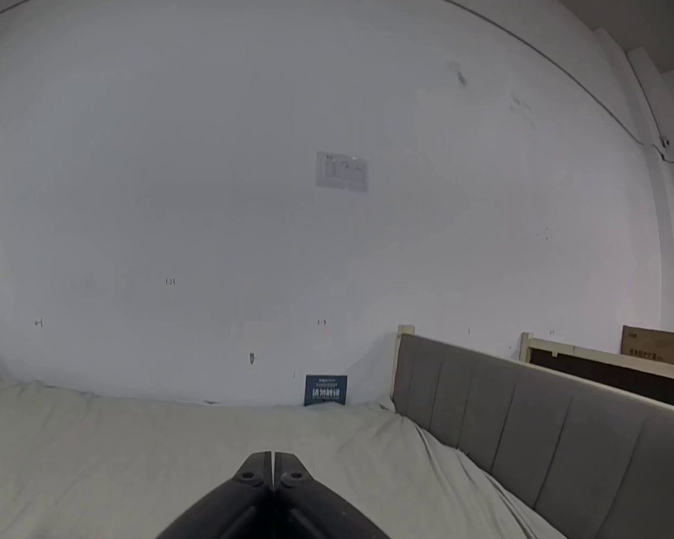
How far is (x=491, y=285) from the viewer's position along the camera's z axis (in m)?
1.463

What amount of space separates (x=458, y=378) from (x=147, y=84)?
1.692 m

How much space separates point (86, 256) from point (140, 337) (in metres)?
0.423

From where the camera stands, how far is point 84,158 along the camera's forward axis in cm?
99.1

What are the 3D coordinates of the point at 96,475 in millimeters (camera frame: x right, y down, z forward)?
(-498, 425, 403)

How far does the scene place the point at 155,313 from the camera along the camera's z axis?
1031 millimetres

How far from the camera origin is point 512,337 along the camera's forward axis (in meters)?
1.488

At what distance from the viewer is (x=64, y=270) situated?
931 millimetres

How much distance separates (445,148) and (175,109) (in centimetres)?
127.1

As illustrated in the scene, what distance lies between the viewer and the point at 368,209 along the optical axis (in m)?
1.307

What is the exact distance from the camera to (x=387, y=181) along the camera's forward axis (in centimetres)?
134.6

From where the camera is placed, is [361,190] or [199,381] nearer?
[199,381]

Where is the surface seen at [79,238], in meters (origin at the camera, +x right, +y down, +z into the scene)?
(-1.039, -0.177, 0.965)

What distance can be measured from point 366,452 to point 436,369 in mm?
339

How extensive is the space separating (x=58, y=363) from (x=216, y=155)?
1.123 metres

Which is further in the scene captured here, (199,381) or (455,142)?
(455,142)

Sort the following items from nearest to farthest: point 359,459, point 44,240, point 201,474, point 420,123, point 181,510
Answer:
point 181,510 < point 201,474 < point 359,459 < point 44,240 < point 420,123

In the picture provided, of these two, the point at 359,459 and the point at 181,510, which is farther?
the point at 359,459

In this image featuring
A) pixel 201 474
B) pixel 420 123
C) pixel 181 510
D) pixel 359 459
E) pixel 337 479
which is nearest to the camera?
pixel 181 510

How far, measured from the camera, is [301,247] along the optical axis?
121.4 centimetres

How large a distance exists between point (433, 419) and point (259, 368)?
672mm

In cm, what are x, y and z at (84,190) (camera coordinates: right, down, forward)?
(-103.4, -39.0, 98.5)

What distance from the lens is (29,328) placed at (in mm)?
849
